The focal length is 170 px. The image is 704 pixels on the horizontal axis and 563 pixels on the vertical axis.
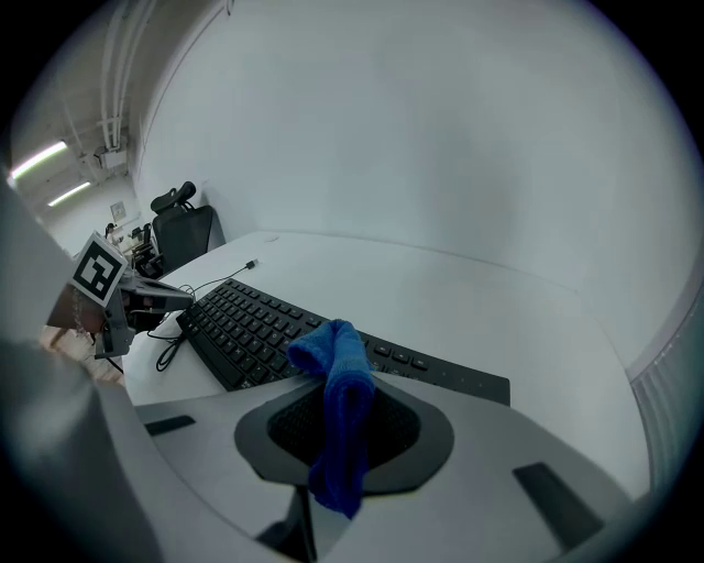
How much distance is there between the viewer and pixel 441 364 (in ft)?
0.457

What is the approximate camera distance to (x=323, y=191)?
1.511 feet

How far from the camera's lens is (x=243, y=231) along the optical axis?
2.377 ft

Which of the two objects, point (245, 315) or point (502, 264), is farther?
point (502, 264)

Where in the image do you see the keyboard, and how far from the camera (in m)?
[254,324], 0.191 m

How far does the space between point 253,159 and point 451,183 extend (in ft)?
2.197

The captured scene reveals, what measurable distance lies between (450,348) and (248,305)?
278 mm

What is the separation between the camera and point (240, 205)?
63.9 cm

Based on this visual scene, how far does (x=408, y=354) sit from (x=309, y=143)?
1.863 feet

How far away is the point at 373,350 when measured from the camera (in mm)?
160

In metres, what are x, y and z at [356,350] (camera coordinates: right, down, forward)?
(0.005, 0.041, 0.104)

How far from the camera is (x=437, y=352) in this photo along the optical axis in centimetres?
17.6

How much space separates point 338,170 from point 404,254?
29.6cm

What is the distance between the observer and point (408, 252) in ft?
1.332

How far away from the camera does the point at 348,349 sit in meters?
0.103

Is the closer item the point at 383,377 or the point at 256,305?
the point at 383,377

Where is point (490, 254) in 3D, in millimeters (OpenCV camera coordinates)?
(353, -80, 342)

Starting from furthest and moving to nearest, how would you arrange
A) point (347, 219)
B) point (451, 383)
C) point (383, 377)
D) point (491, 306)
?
point (347, 219) → point (491, 306) → point (451, 383) → point (383, 377)

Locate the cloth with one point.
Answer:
(339, 386)
